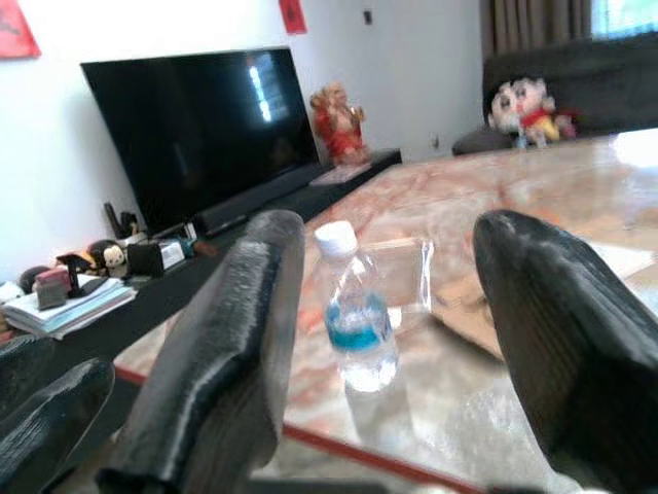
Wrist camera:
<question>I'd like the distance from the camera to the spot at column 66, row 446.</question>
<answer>Its depth is about 13cm.</answer>
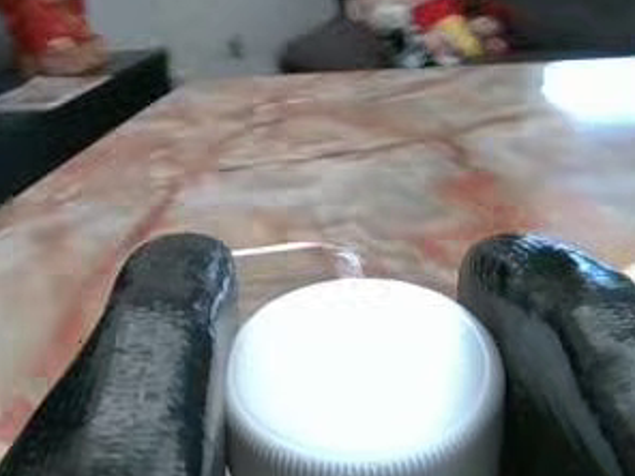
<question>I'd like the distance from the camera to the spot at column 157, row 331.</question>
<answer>Its depth is about 7cm.</answer>
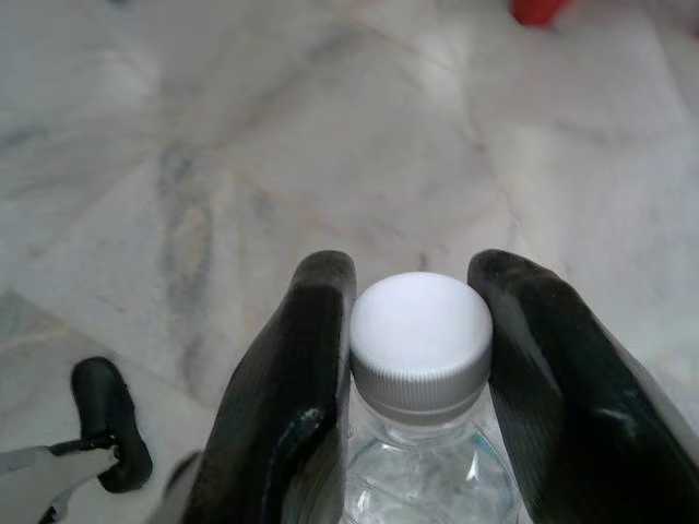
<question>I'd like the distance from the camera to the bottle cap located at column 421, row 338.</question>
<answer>Its depth is about 8cm.</answer>
